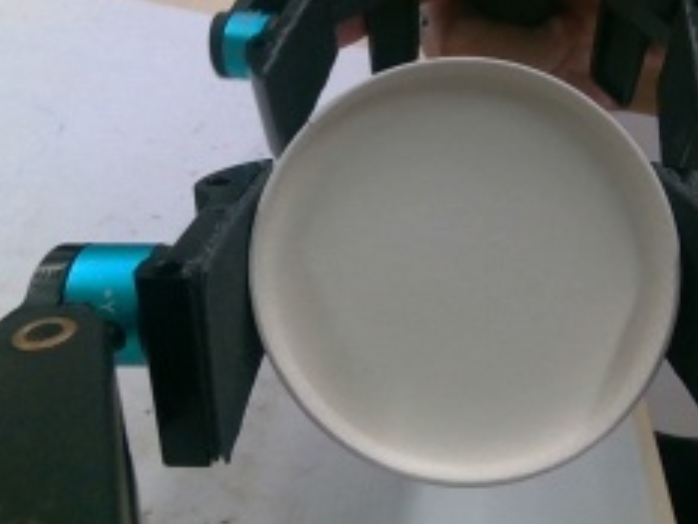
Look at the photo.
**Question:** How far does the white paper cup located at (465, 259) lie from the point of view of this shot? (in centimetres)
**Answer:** 9.3

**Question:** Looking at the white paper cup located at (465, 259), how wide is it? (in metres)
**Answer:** 0.058

